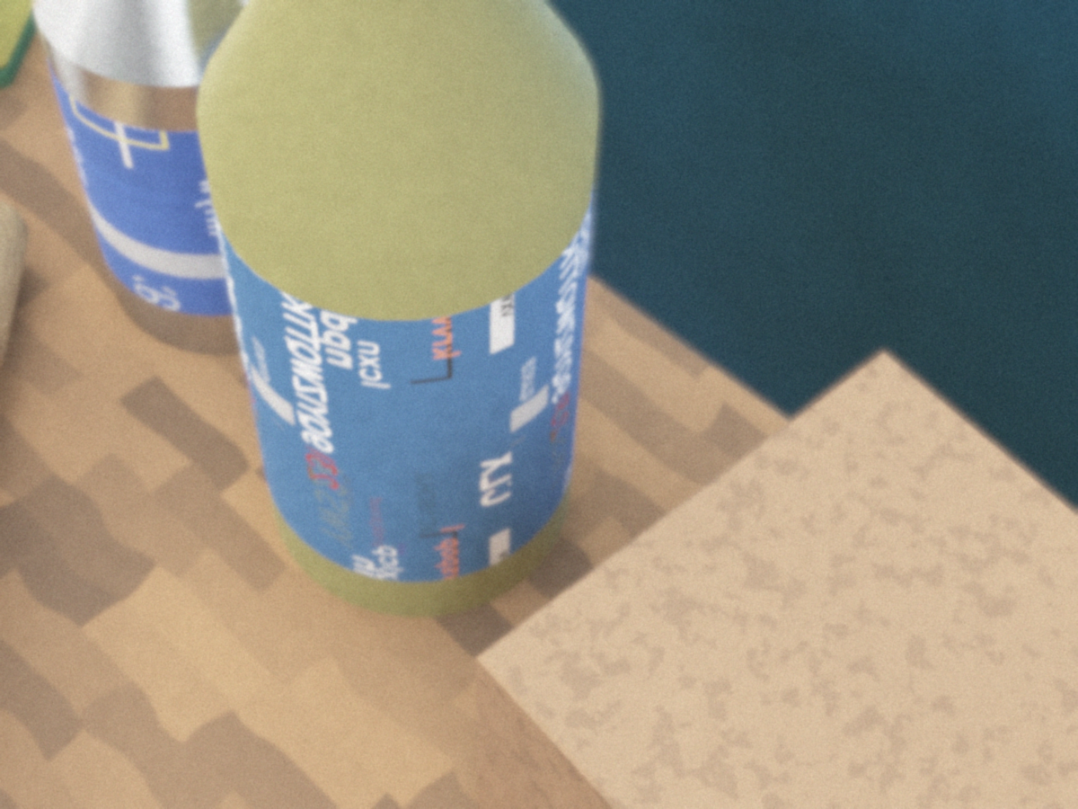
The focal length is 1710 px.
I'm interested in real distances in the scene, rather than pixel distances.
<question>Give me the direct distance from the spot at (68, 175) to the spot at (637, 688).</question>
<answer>22.6 cm</answer>
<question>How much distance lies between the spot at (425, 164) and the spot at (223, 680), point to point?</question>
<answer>13.7 cm</answer>
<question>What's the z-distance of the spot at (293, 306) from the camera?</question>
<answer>27.5 cm</answer>
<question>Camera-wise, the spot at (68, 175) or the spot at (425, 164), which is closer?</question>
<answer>the spot at (425, 164)</answer>
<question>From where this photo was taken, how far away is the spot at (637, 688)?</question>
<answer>26.5 cm</answer>
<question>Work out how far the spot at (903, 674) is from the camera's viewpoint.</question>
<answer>26.7 cm</answer>
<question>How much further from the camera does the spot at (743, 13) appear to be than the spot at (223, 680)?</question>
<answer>48.0 cm</answer>
